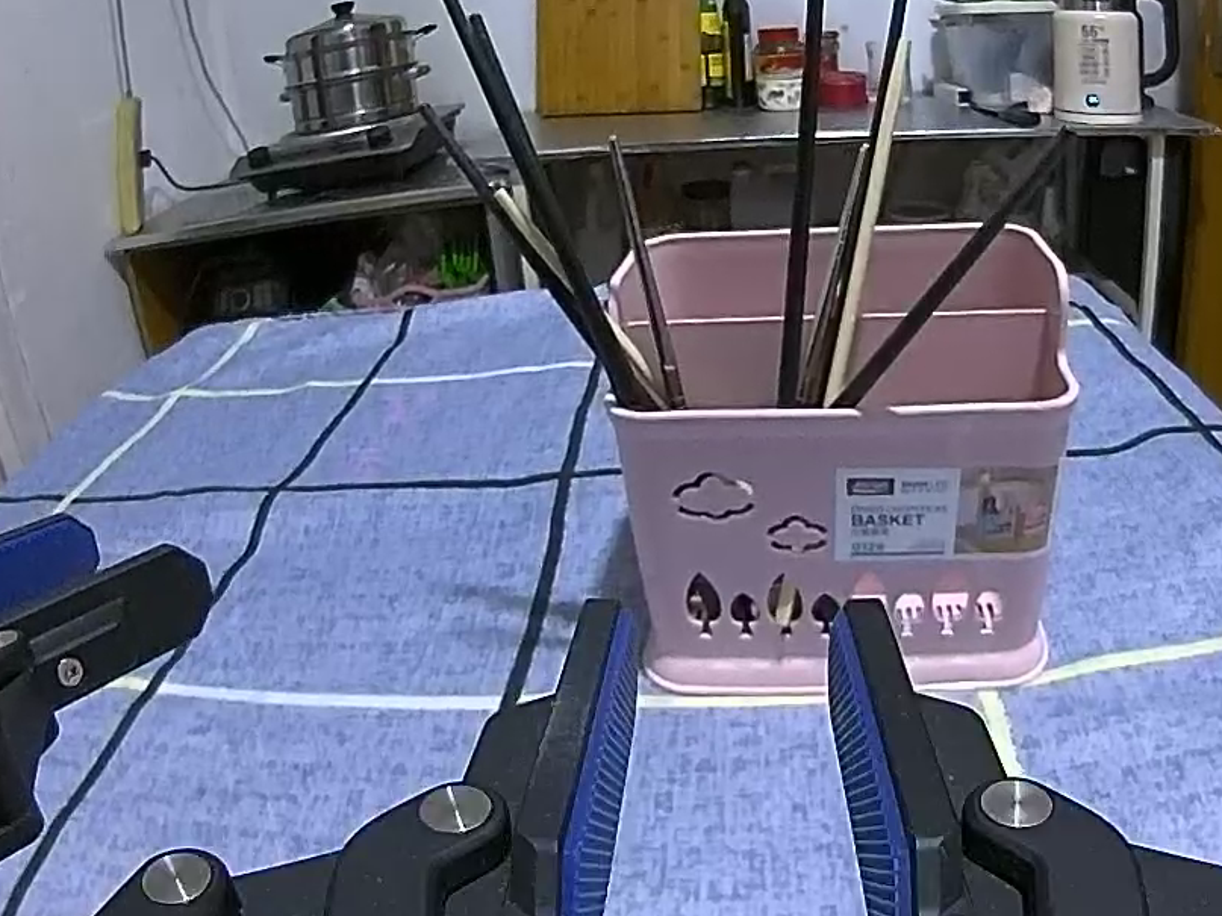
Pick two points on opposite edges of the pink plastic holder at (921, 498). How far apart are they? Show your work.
True size ≈ 13.6 cm
Edge pixels: (623, 466), (1063, 453)
Apparent size = sqrt((1063 - 623)^2 + (466 - 453)^2) = 440 px
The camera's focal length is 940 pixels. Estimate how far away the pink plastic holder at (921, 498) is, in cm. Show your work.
Distance from the camera = focal length * true size / apparent size = 940 * 13.6 / 440 = 29.1 cm
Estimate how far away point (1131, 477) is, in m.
0.416
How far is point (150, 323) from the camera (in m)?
1.423
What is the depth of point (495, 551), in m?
0.408
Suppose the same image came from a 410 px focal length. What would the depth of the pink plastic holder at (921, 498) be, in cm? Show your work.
Distance from the camera = focal length * true size / apparent size = 410 * 13.6 / 440 = 12.7 cm
